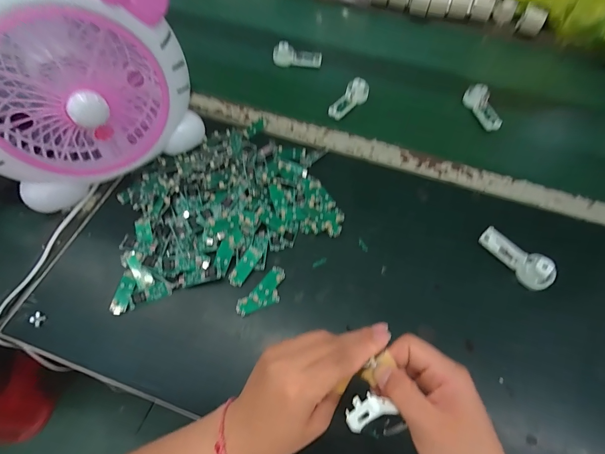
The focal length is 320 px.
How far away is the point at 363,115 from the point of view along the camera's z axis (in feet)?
2.731

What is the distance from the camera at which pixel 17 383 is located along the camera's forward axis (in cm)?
85.1

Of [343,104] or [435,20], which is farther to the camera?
[435,20]

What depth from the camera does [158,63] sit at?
378 millimetres

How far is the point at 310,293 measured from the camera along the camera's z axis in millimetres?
400

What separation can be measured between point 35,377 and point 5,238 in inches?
27.75

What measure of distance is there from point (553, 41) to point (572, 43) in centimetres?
4.7

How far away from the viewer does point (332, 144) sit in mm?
517

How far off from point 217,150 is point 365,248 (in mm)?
259

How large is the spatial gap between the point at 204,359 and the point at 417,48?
2.553 feet

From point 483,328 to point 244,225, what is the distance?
320mm

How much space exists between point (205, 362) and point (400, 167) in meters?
0.387

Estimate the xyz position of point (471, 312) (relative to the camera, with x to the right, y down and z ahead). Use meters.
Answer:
(0.205, 0.104, 0.390)

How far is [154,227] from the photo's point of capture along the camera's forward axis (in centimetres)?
42.2

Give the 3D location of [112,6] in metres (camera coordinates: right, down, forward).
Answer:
(-0.190, -0.221, 0.321)

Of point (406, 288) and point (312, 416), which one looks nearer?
point (312, 416)

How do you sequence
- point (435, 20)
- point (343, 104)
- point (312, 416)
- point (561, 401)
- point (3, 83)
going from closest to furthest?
point (312, 416) → point (561, 401) → point (3, 83) → point (343, 104) → point (435, 20)

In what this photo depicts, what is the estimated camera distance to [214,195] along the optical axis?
442 millimetres

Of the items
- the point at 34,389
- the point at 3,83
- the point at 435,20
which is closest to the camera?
the point at 3,83

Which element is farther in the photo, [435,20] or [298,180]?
[435,20]

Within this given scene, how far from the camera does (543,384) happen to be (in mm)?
356

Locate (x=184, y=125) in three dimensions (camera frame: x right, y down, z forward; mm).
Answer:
(-174, -148, 471)

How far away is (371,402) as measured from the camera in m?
0.198
